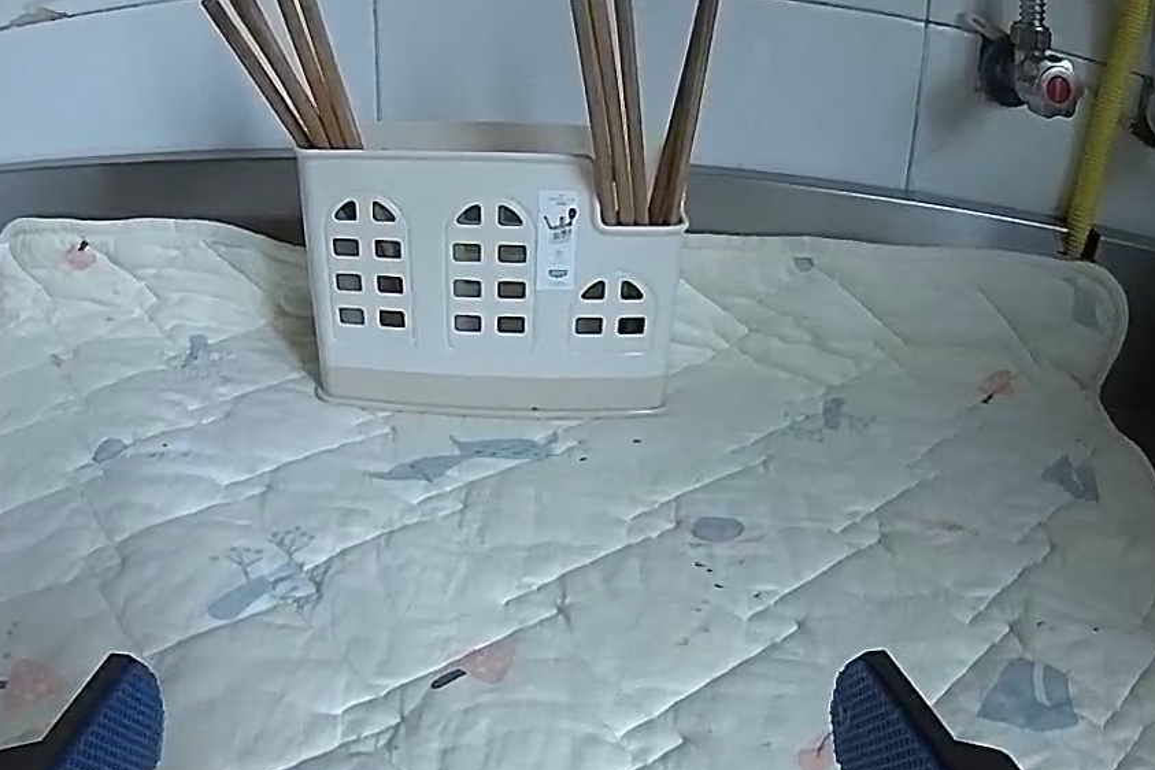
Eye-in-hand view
the white utensil holder at pixel (466,263) breadth (mm):
188
